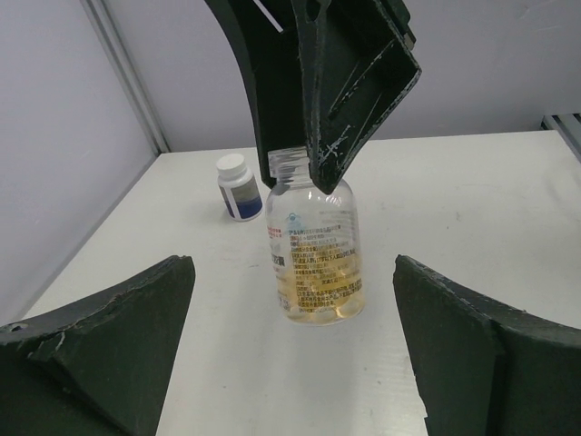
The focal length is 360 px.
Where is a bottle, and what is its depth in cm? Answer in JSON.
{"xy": [313, 231], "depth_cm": 17.9}
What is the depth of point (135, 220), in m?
0.563
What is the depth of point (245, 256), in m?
0.457
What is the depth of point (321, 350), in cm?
34.3
